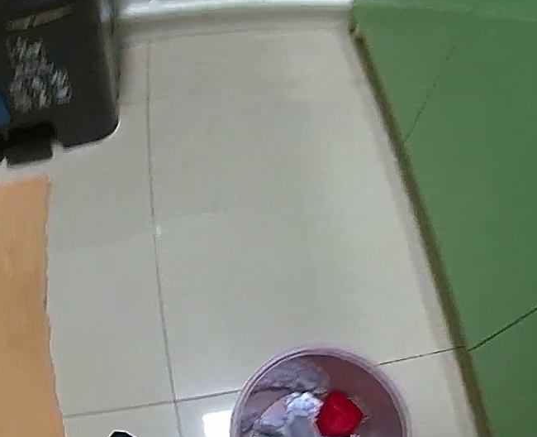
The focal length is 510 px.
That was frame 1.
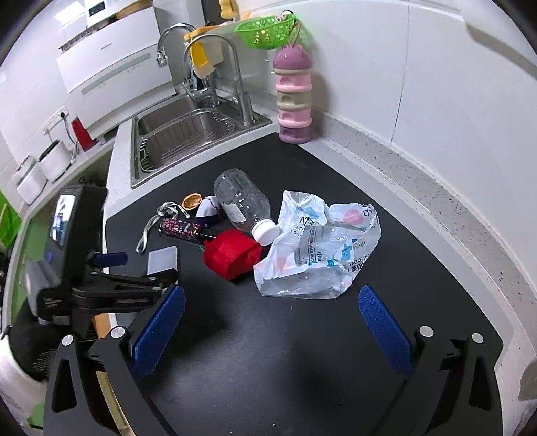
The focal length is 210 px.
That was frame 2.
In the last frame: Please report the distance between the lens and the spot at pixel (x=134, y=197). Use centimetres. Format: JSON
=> {"value_cm": 40.3}
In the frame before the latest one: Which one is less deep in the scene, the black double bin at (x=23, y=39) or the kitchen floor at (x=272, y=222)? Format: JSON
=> {"value": "black double bin"}
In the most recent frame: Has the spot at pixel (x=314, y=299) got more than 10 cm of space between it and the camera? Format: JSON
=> {"value": true}
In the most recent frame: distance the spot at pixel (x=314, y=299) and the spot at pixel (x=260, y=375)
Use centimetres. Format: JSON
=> {"value_cm": 10.9}
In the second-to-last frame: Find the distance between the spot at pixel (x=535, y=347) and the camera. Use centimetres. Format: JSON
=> {"value_cm": 55.1}
